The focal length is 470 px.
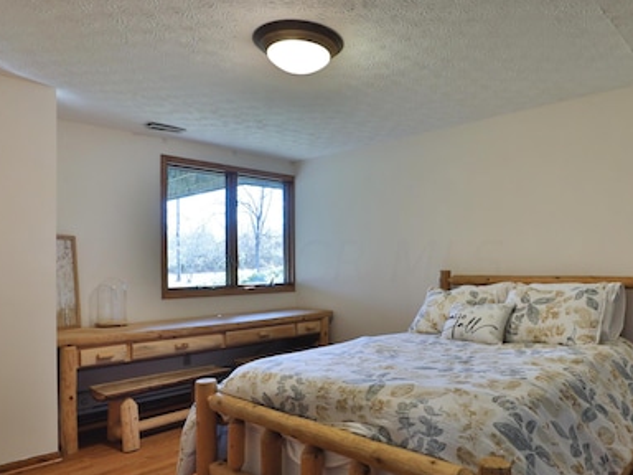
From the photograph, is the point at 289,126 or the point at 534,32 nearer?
the point at 534,32

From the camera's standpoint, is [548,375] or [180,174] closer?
[548,375]

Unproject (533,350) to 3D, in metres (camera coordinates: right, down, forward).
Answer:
(1.11, 0.58, 2.25)

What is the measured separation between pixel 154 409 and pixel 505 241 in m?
2.93

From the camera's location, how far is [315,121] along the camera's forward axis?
3.58 metres

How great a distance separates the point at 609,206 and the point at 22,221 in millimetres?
3497

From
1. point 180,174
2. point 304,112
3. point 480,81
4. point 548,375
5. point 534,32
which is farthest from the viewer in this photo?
point 180,174

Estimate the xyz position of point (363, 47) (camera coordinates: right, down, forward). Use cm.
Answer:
(25, -92, 234)

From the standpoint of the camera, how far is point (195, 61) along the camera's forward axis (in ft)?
8.65

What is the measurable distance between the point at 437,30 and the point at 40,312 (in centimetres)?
272

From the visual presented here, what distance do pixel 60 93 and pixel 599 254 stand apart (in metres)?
3.48

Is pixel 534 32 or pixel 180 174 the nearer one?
pixel 534 32

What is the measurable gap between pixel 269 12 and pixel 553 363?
193 cm

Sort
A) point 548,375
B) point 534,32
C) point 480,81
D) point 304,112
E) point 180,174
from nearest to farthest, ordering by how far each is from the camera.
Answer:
point 548,375
point 534,32
point 480,81
point 304,112
point 180,174

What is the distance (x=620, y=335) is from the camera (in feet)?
8.37

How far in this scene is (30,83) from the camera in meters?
3.08

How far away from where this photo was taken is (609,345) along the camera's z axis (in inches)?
89.3

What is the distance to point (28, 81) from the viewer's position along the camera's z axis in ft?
10.1

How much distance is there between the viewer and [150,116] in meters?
3.61

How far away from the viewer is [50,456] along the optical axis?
3.06 meters

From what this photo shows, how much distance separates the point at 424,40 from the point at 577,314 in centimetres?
165

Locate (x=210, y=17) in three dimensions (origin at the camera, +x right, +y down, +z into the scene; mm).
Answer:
(-425, -926, 2154)

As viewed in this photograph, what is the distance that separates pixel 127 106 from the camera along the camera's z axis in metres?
3.41
